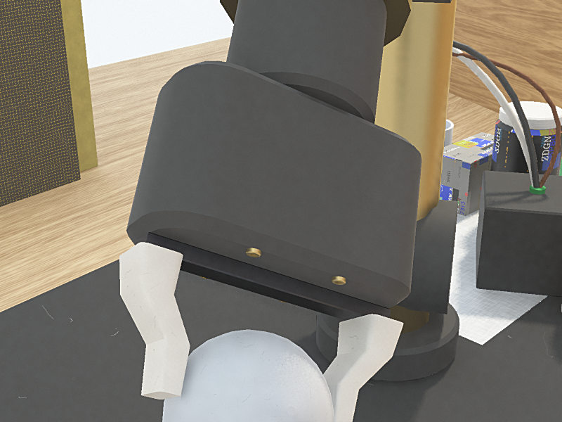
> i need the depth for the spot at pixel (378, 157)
28.9 centimeters.
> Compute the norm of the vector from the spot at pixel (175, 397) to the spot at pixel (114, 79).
560.9 centimeters.
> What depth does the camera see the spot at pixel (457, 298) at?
85.0 centimeters.
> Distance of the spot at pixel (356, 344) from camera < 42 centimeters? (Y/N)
Y.
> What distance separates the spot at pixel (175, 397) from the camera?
24.9 centimeters.
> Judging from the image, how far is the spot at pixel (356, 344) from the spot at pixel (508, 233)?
58.7 centimeters.
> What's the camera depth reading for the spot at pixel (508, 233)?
83.5 centimeters.
